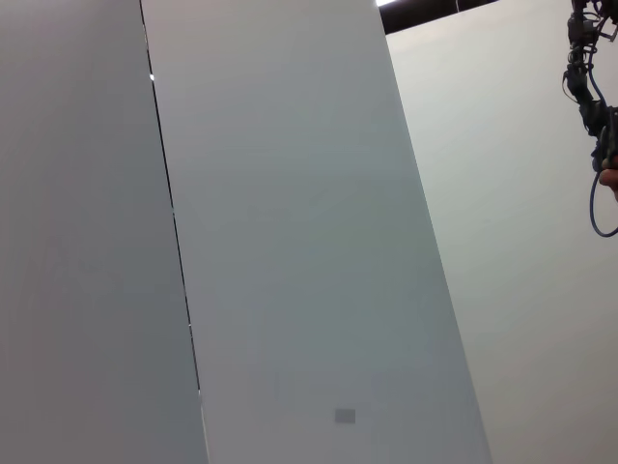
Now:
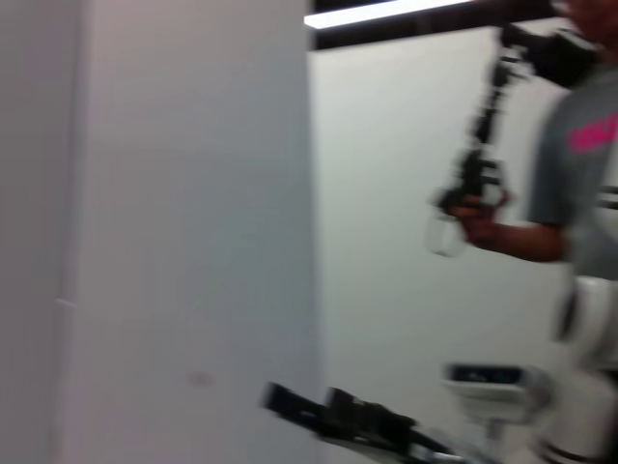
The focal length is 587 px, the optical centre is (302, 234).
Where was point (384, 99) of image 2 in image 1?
[444, 83]
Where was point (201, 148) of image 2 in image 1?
[300, 168]
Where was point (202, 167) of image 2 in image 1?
[304, 188]
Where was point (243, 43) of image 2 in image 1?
[327, 49]
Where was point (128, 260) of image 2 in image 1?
[245, 297]
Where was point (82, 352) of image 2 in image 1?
[214, 401]
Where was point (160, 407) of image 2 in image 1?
[302, 450]
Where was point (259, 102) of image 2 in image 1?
[352, 110]
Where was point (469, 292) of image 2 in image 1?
[570, 272]
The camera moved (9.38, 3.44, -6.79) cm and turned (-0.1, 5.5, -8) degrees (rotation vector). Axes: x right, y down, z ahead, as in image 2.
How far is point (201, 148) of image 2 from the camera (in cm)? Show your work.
Match in image 1: (300, 168)
Lens distortion: small
Without the rotation = (300, 168) rotated by (0.1, -5.5, 8) degrees = (253, 163)
Shift in x = 253 − 201 = 52 px
Pixels from centre = 253 − 302 = -49 px
Depth = (focal length × move right − pixels from centre × move ahead) / shift = (587 × 9.38 − (-49) × (-6.79)) / 52 = (5506.06 − 332.71) / 52 = 5173.35 / 52 = 99.5 cm
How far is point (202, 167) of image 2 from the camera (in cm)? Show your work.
Match in image 1: (304, 188)
Lens distortion: small
Without the rotation = (304, 188) rotated by (0.1, -5.5, 8) degrees = (254, 184)
Shift in x = 254 − 202 = 52 px
Pixels from centre = 254 − 302 = -48 px
Depth = (focal length × move right − pixels from centre × move ahead) / shift = (587 × 9.38 − (-48) × (-6.79)) / 52 = (5506.06 − 325.92) / 52 = 5180.14 / 52 = 99.6 cm
